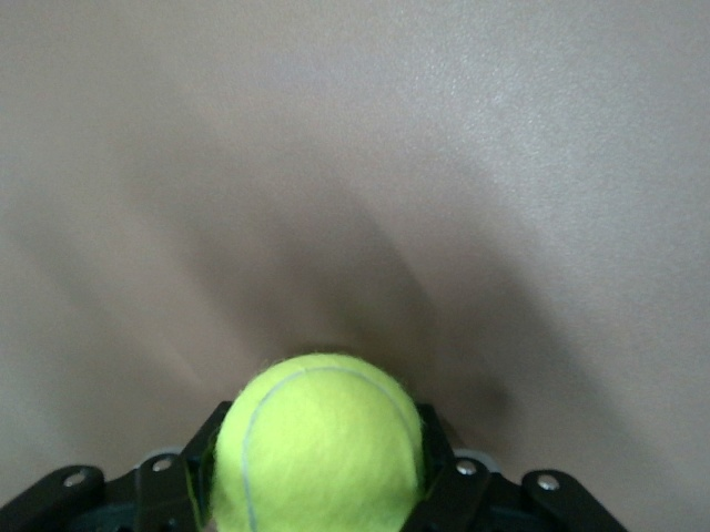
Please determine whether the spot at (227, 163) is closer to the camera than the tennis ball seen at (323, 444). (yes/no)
no
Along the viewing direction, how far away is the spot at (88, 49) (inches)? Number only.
6
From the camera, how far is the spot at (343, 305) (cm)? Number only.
15
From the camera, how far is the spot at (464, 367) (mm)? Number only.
146
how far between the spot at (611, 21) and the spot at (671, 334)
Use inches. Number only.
4
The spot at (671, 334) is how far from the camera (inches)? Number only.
5
